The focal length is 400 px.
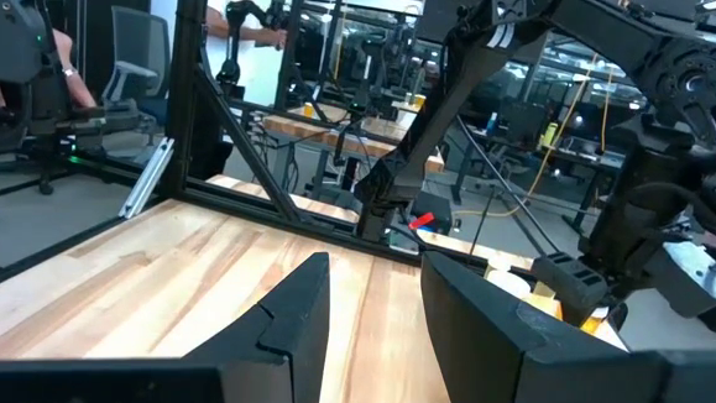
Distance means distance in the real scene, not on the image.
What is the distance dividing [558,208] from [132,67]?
12.612ft

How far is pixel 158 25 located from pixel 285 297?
3260mm

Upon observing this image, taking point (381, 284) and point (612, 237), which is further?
point (381, 284)

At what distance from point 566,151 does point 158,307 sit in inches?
157.44

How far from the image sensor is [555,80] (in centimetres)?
366.8

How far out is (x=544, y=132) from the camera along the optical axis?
148.89 inches

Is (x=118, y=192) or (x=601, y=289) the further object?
(x=118, y=192)

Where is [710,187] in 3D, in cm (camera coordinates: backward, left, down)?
(-30.8, -26.5, -1.1)

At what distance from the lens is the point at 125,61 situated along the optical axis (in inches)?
110.07

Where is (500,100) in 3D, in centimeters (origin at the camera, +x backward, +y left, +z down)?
(-374.7, -130.4, -92.6)

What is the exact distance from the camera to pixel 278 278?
0.543 m

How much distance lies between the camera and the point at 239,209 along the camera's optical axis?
0.693 meters

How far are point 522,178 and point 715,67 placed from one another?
3800 mm

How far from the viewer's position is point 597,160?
3702 millimetres

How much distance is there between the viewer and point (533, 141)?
12.317ft

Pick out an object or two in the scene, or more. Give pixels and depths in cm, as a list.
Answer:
- office chair (126, 59): 279.5 cm

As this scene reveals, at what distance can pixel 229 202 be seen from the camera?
70.5 centimetres

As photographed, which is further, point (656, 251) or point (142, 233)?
point (142, 233)
